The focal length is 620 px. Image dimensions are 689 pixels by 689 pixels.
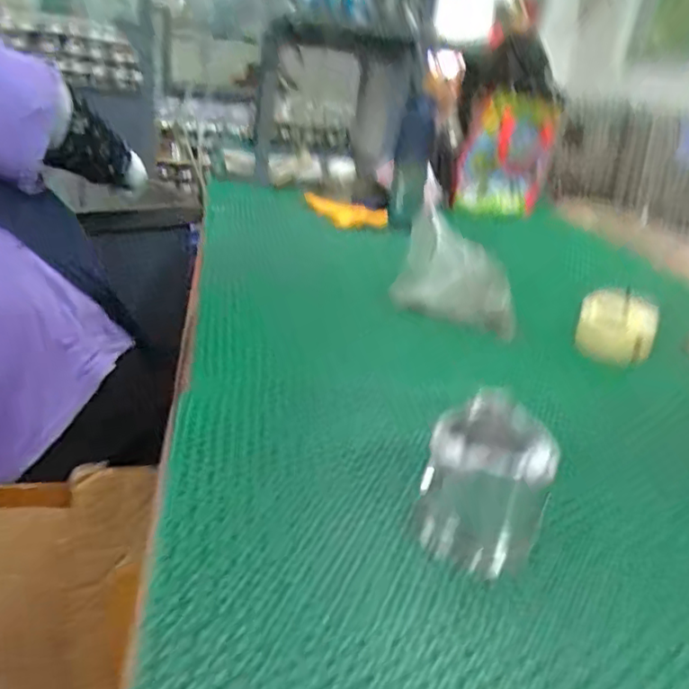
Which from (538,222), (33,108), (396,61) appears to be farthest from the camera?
(396,61)

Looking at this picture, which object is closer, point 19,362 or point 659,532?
point 659,532

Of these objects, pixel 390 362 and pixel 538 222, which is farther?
pixel 538 222

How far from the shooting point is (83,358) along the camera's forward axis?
0.923 meters

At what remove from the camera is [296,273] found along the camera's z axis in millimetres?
1300

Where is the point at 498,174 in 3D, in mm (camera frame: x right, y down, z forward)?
(358, -396, 1451)

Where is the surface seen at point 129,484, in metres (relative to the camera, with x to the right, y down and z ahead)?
(-0.245, 0.160, 0.714)

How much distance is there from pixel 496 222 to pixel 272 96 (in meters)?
0.927

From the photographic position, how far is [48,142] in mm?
903

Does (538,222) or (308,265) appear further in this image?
(538,222)

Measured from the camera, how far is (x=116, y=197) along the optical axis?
113.1cm

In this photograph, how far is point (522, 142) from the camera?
139.1cm

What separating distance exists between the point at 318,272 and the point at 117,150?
48.9 cm

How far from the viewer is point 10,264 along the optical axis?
2.767ft

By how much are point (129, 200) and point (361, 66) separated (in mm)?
905

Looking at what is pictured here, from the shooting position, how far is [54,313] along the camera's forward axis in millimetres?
894

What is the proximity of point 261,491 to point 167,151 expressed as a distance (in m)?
2.466

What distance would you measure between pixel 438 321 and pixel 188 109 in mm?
1685

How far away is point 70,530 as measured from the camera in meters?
0.712

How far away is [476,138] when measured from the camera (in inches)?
55.08

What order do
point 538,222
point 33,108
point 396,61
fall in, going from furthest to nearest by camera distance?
point 396,61 > point 538,222 > point 33,108

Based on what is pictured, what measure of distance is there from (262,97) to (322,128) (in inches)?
17.49

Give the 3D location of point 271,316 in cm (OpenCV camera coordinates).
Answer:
(-15.3, -5.9, 130.7)
